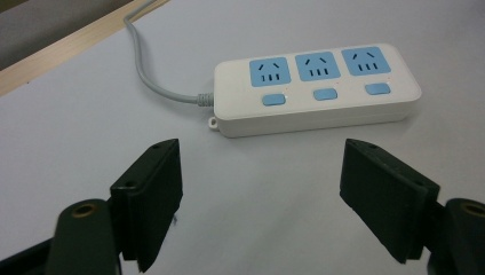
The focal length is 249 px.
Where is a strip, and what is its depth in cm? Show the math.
Pixel: (317, 89)
Endpoints: (214, 99), (415, 79)
Apparent size = √((415 - 214)² + (99 - 79)²) = 202 px
True size ≈ 16.8 cm
Depth = focal length · true size / apparent size = 249 · 16.8 / 202 = 20.7 cm
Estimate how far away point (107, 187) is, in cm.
21.0
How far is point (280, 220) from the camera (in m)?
0.182
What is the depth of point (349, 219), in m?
0.178
